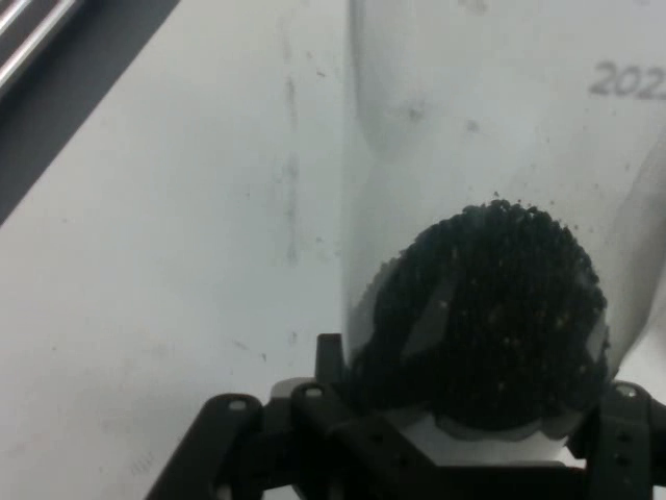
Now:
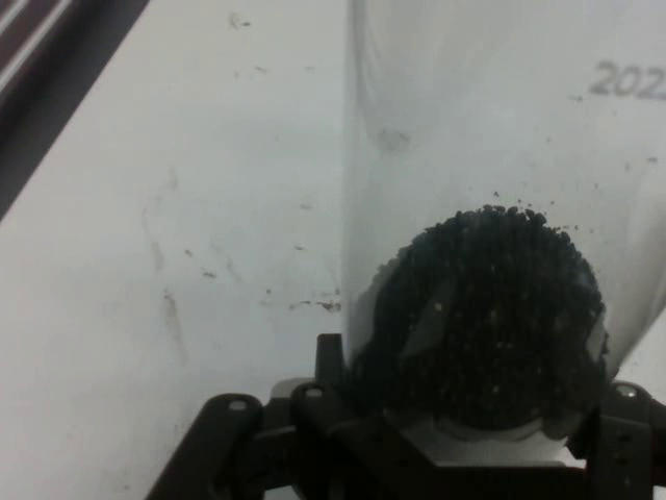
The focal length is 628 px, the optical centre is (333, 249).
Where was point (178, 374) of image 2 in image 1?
[290, 136]
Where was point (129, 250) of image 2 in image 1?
[268, 44]
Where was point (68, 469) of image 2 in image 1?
[213, 176]
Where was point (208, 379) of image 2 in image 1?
[309, 144]
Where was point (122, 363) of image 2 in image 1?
[254, 120]
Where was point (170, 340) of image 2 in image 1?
[288, 112]
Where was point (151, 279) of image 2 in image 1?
[281, 68]
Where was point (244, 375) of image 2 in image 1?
[333, 146]
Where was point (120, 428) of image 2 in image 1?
[248, 160]
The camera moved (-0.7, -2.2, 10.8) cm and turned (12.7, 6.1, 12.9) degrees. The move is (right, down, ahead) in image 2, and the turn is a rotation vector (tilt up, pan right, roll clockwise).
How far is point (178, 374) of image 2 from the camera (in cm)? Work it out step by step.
In image 1: (290, 136)
Lens distortion: small
Without the rotation = (290, 136) rotated by (-12.7, -6.1, -12.9) degrees = (215, 295)
Disparity in y = 295 - 374 = -79 px
Pixels from centre = 295 - 249 = 46 px
Depth = (focal length * move down - pixels from centre * move ahead) / disparity = (628 * (-2.2) - 46 * 10.8) / (-79) = (-1381.6 - 496.8) / (-79) = -1878.4 / (-79) = 23.8 cm
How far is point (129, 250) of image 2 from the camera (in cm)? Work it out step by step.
In image 1: (268, 44)
Lens distortion: small
Without the rotation = (268, 44) rotated by (-12.7, -6.1, -12.9) degrees = (176, 213)
Disparity in x = 176 - 129 = 47 px
Pixels from centre = 176 - 333 = -157 px
Depth = (focal length * move right - pixels from centre * move ahead) / disparity = (628 * (-0.7) - (-157) * 10.8) / 47 = (-439.6 - (-1695.6)) / 47 = 1256 / 47 = 26.7 cm
